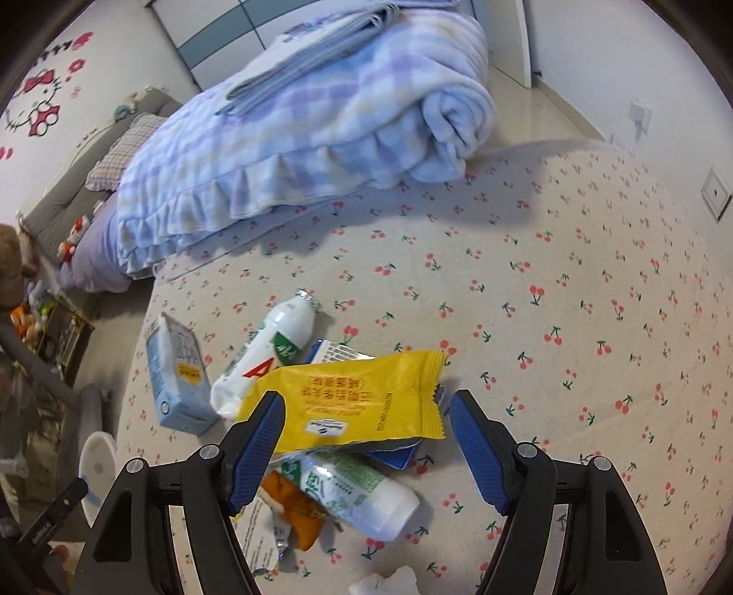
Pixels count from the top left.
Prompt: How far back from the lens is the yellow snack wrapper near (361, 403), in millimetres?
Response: 153 mm

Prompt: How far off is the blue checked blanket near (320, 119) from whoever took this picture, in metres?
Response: 0.206 m

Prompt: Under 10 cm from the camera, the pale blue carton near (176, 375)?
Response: No

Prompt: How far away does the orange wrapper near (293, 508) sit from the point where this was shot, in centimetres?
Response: 14.8 cm

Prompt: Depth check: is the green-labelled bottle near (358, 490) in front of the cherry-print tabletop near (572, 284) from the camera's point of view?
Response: Yes

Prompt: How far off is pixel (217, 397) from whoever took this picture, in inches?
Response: 7.4 in

